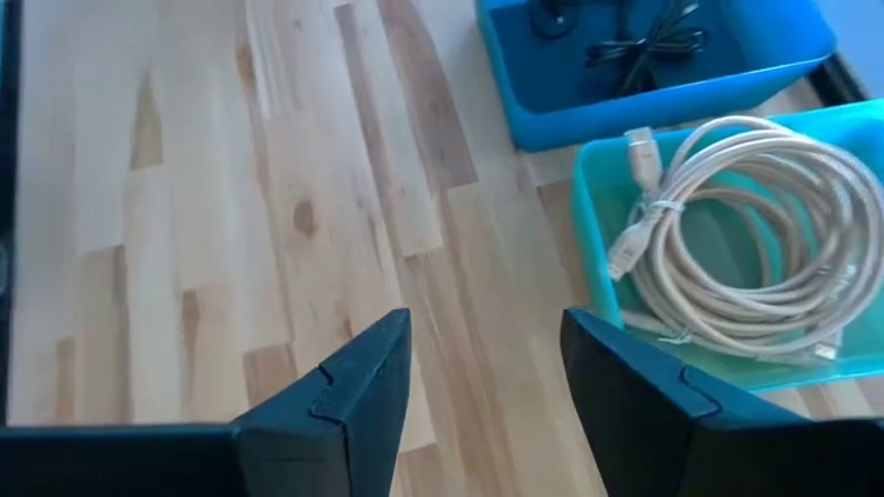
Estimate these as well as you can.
right of the claw: the teal bin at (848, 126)?

Yep.

How far must the end effector move forward until its tips are level with the teal bin? Round it.

26 centimeters.

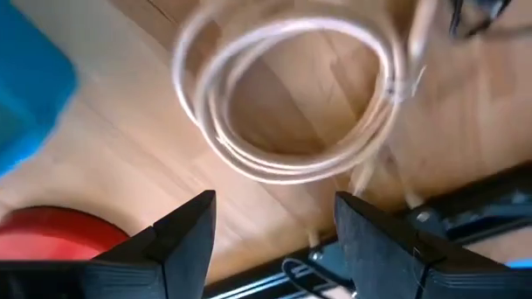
right of the claw: the blue plastic bin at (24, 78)?

Nope.

How far must the end effector move forward until its tips are level with the blue plastic bin? Round it.

5 centimeters.

